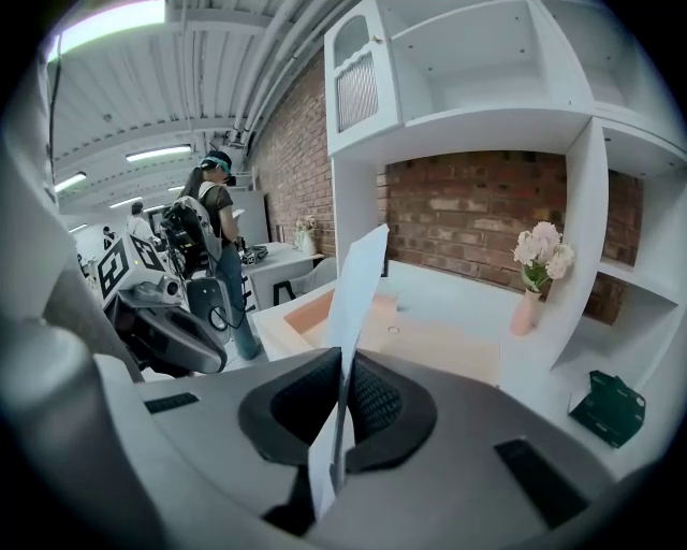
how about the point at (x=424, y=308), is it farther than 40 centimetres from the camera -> yes
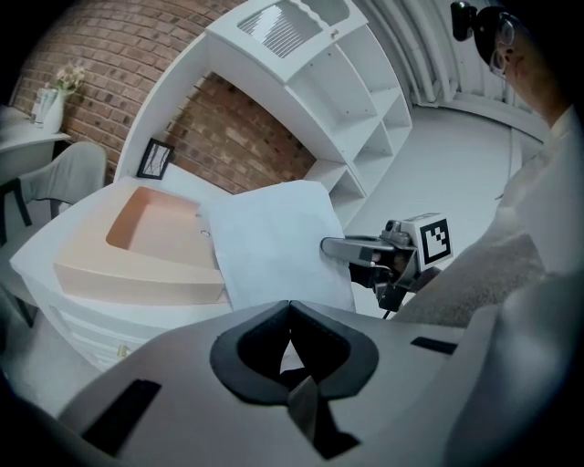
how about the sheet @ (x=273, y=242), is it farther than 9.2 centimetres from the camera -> yes
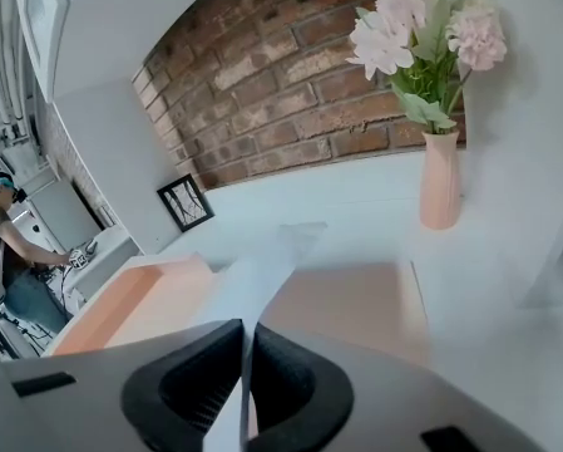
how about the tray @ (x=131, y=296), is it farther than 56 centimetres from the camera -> no
